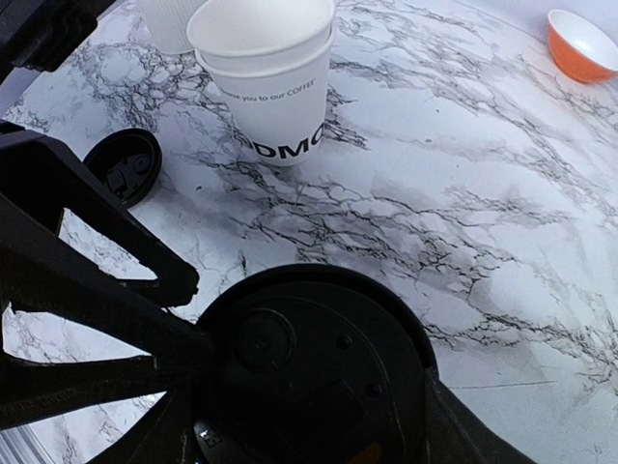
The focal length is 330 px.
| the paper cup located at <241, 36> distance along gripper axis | 154 mm |
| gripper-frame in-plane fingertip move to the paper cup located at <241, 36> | 37 mm left and 116 mm up |
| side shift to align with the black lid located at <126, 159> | 169 mm left |
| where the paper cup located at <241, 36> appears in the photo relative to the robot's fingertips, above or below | above |
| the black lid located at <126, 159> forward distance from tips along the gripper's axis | 227 mm |
